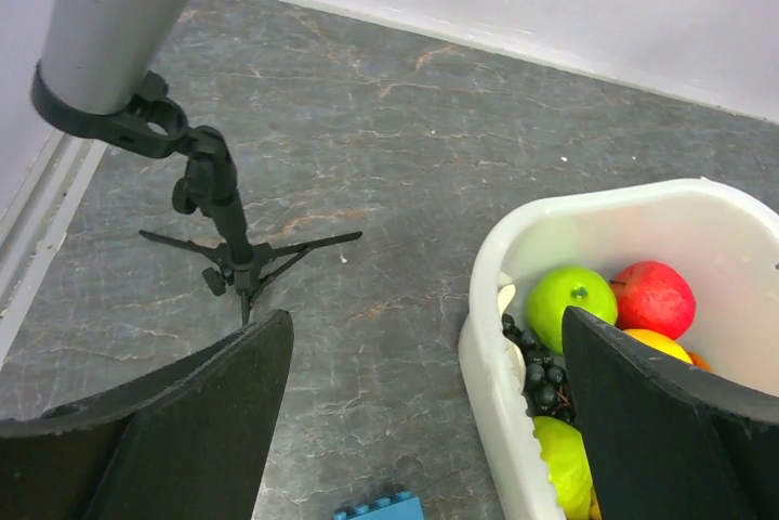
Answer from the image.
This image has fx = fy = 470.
Would taping a card over the right half of the image leave the yellow fruit seen at (559, 438) mostly uncovered? -> no
Because of the green apple seen at (571, 286), which side of the frame is the safe lane, right or left? -> left
Mirror this picture across its horizontal midline: is the green apple seen at (571, 286) now left or right of centre? -> right
